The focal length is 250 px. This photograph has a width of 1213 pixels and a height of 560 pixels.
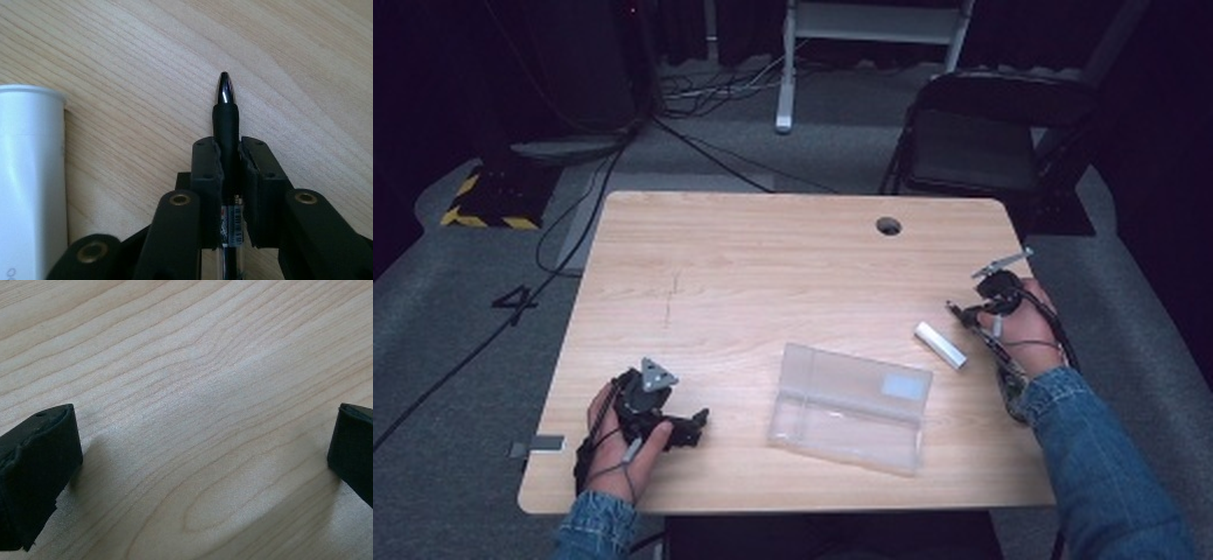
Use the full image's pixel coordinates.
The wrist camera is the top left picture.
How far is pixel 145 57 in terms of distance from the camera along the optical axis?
0.413ft

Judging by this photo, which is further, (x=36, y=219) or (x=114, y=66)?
(x=114, y=66)

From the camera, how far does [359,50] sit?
123 millimetres

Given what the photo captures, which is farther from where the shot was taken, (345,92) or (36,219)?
(345,92)

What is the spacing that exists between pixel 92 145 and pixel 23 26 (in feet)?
0.234

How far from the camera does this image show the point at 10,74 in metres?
0.126

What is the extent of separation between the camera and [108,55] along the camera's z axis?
4.99 inches

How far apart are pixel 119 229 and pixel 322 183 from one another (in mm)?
92

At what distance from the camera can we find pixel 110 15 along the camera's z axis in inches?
5.17

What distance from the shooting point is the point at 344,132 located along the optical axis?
0.115 metres

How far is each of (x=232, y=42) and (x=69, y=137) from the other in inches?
3.55

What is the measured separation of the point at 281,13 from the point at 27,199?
141mm

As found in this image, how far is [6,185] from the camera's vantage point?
0.093 m

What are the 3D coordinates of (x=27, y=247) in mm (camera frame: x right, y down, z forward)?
(-53, 36, 90)

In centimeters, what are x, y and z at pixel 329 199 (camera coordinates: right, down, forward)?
(6.4, 2.7, 10.9)

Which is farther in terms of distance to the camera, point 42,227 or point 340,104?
point 340,104

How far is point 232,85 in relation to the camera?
0.120 meters

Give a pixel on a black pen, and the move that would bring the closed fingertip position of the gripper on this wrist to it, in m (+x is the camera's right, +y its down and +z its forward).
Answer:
(227, 117), offset (-0.003, -0.015, -0.020)

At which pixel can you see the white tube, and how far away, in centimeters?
(24, 175), 9.4 centimeters
